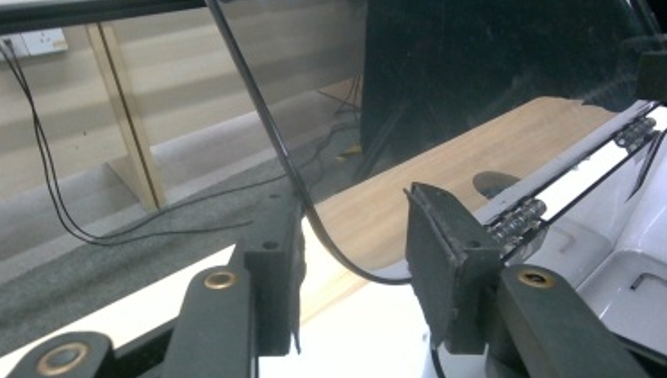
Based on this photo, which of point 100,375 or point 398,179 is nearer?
point 100,375

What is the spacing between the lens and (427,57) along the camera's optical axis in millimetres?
160

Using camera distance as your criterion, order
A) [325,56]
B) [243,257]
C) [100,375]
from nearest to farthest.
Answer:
1. [100,375]
2. [243,257]
3. [325,56]

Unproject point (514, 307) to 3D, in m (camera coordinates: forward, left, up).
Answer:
(0.064, -0.029, -0.019)

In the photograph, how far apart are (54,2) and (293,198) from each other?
77.3cm

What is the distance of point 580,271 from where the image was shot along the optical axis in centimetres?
22.7

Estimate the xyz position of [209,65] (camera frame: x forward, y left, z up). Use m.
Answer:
(1.249, 0.406, 0.404)

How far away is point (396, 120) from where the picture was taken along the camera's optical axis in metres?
0.141

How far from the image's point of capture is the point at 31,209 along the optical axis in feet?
4.383

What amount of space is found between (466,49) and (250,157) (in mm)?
1556

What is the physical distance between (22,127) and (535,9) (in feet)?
3.858

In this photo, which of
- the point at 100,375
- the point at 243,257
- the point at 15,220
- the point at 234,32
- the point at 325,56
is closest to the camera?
the point at 100,375

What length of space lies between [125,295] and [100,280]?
10.6 cm

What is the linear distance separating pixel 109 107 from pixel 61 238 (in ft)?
1.608

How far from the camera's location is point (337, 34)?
0.425 ft

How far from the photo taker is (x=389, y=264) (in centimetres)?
10.9

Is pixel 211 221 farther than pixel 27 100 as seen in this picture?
Yes

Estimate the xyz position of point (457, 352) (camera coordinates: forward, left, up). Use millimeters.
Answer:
(77, -24, -32)

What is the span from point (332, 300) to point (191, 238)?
1.139 meters

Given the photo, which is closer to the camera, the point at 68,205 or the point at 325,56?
the point at 325,56

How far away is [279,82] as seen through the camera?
109 mm

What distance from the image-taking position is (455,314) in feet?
0.249

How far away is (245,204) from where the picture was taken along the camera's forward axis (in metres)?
1.410
